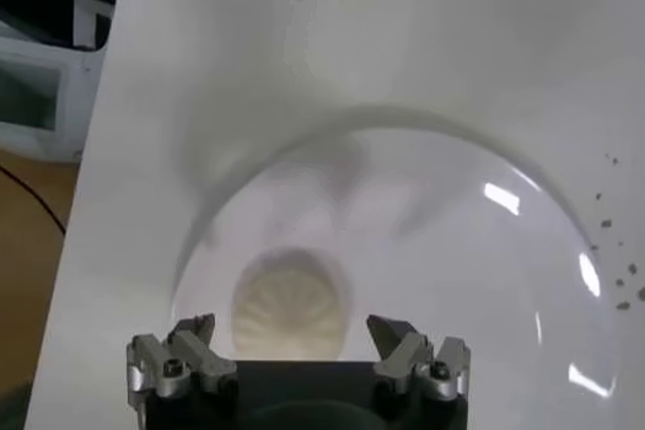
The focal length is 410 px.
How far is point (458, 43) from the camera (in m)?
0.314
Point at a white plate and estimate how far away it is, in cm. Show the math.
Position in the image: (456, 247)
Endpoints: (227, 202), (614, 352)
Size in pixels = sqrt((614 - 227)**2 + (352 - 202)**2) = 415 px
Physical size ~ 30.2 cm
Depth = focal length * physical size / size in pixels = 410 * 30.2 / 415 = 29.8 cm
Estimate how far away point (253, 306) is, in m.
0.263
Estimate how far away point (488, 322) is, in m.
0.306
